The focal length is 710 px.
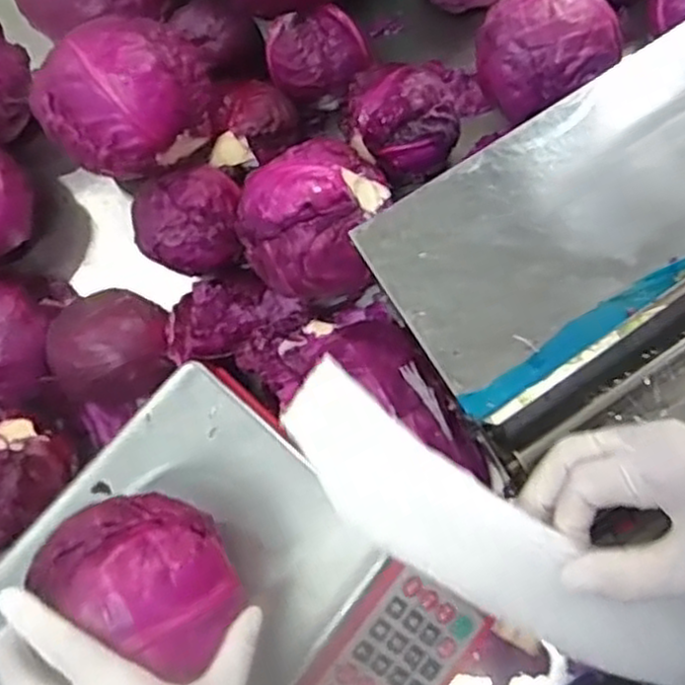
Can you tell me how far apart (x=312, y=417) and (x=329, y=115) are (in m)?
0.47

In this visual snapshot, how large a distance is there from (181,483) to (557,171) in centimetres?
36.7

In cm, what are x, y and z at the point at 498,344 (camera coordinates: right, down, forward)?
(11.2, 0.1, 49.8)

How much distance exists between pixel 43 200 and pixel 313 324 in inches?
13.79

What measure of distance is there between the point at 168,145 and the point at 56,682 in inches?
15.09

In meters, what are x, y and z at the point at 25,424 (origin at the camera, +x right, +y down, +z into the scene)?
(-0.250, 0.060, 0.655)

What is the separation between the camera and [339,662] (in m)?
0.56

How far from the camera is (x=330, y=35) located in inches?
26.71

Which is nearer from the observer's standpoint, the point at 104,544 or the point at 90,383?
the point at 104,544

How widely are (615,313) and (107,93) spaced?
0.42 m

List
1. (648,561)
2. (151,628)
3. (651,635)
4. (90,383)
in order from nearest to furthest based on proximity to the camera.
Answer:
(648,561), (651,635), (151,628), (90,383)

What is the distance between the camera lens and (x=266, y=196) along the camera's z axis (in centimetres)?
60.2

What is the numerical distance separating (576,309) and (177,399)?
315 millimetres

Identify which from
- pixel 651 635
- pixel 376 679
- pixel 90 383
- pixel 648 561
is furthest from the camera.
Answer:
pixel 90 383

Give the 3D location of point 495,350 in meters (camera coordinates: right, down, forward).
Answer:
(0.110, 0.005, 0.497)

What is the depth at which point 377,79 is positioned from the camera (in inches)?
25.34

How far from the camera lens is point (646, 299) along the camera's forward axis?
47.8cm

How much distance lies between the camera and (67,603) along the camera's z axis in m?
0.44

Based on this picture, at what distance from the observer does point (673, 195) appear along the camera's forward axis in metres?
0.49

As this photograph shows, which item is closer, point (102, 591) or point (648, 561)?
point (648, 561)

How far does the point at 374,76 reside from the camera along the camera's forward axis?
648 mm

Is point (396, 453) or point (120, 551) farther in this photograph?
point (120, 551)

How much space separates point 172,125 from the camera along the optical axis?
1.985 feet
